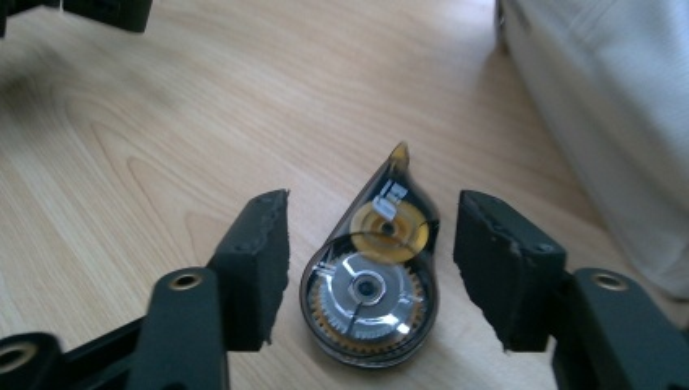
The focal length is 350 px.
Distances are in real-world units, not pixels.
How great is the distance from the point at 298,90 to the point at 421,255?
0.462 ft

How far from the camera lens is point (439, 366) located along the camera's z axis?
4.78 inches

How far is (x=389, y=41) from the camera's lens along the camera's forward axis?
255 mm

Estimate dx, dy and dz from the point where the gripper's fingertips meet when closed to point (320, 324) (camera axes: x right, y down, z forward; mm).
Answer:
(-16, 37, 6)

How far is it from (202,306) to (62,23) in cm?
37.0

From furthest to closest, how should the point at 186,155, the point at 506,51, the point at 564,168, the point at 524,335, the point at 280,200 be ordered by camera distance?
the point at 506,51 → the point at 186,155 → the point at 564,168 → the point at 280,200 → the point at 524,335

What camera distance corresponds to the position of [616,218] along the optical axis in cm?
14.8

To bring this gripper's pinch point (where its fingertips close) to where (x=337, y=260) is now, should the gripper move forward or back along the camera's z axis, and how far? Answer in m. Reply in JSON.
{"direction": "forward", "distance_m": 0.020}

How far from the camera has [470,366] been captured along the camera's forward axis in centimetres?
12.1

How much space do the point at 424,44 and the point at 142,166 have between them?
199 mm

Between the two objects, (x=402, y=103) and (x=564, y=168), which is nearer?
(x=564, y=168)

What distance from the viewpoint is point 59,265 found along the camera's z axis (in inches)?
6.10

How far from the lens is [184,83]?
237 mm

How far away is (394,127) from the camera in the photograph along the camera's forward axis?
0.649ft

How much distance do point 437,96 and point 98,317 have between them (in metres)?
0.20

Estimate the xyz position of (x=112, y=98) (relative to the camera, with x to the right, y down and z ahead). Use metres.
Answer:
(-0.152, -0.064, 0.232)

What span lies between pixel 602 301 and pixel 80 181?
8.84 inches

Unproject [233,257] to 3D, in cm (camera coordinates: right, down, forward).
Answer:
(-2.2, 1.2, 6.9)

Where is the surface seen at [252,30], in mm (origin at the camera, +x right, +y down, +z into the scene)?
(-72, -130, 277)

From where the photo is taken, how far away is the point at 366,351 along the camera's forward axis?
0.376ft

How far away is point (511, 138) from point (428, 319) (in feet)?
0.38

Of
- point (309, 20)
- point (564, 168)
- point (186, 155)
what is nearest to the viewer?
point (564, 168)

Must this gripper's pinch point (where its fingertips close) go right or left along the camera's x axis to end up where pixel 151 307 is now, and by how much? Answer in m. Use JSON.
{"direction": "left", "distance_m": 0.041}

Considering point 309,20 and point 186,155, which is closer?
point 186,155

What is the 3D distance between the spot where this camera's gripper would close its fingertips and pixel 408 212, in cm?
3.6

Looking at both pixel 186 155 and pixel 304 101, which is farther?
pixel 304 101

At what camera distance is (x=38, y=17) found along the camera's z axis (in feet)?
1.04
